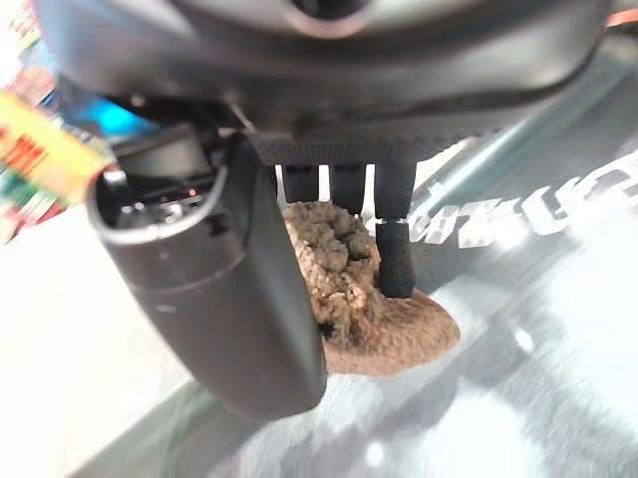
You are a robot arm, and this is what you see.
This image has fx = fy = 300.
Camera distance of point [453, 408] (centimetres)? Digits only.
12.0

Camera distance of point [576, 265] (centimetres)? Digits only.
12.1

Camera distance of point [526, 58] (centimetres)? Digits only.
4.4

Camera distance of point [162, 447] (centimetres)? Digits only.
19.0

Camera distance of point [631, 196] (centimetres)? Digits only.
12.4

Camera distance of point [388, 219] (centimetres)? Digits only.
12.9

